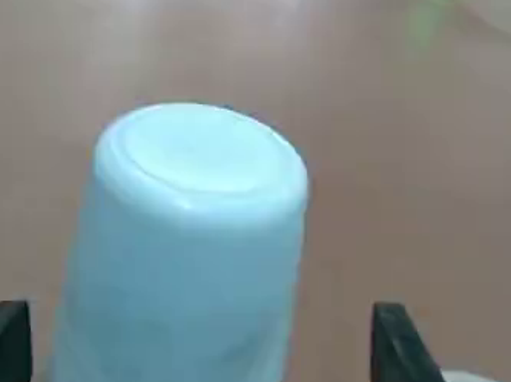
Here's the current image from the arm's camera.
Query: which direction should the robot hand go, and how much, to face the blue cup at <180, 286> straight on
Result: Correction is 5mm to the left and 13mm up.
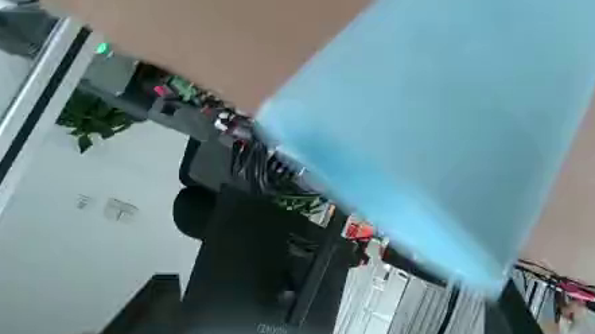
Query: which direction should the robot hand go, and how much, to face the blue cup at <450, 94> straight on
Result: Correction is 27mm to the right and 60mm up.
